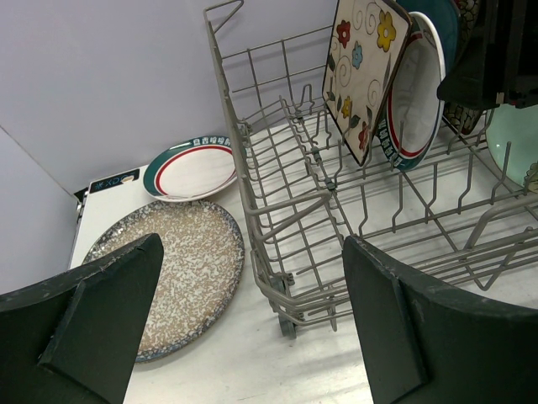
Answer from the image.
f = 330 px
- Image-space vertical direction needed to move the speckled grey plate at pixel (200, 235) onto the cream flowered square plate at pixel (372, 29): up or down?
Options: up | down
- up
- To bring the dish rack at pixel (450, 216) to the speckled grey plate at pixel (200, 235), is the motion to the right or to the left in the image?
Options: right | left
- left
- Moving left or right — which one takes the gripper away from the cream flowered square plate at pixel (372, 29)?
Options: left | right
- left
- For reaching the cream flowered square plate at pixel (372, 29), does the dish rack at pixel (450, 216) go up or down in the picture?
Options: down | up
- up
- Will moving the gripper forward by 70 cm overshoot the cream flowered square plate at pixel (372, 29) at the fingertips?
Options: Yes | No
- Yes
